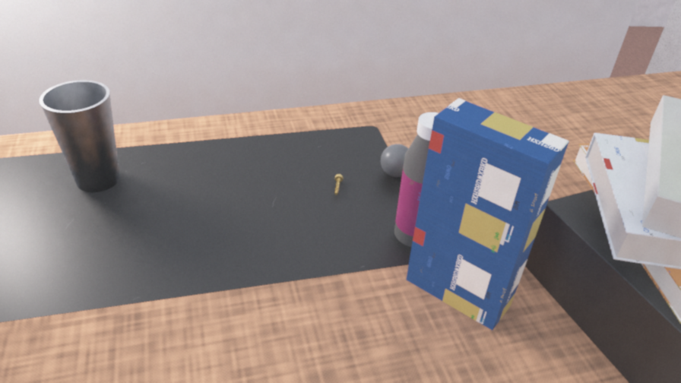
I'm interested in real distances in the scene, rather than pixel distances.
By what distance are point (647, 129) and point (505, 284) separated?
471mm

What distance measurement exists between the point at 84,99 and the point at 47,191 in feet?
0.371

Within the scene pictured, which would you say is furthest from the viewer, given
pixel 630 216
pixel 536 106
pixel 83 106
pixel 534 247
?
pixel 536 106

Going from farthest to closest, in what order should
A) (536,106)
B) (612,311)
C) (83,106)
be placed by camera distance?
(536,106), (83,106), (612,311)

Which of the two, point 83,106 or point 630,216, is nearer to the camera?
point 630,216

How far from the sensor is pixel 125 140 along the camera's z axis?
28.55 inches

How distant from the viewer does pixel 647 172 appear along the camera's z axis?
1.586ft

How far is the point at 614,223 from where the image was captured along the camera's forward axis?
0.462 meters

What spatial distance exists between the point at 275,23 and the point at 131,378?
0.688 m

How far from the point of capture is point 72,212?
615mm

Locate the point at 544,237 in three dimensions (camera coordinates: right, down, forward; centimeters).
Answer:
(19.5, 4.4, 54.3)

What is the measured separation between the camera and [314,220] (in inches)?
24.49

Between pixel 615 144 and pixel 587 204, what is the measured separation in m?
0.060

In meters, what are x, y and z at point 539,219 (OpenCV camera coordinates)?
(0.162, 0.023, 0.465)

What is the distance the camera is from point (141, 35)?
36.98 inches

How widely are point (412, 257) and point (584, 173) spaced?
0.644 ft

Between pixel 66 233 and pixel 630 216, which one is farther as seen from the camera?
pixel 66 233

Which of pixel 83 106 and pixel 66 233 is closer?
pixel 66 233

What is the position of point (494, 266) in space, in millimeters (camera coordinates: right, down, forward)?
(129, 63, 477)

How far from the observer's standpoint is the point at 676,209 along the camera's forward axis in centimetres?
41.5

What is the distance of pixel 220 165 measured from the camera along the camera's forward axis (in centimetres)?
69.4

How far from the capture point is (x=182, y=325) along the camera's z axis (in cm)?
50.6

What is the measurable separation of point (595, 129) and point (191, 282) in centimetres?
58.8
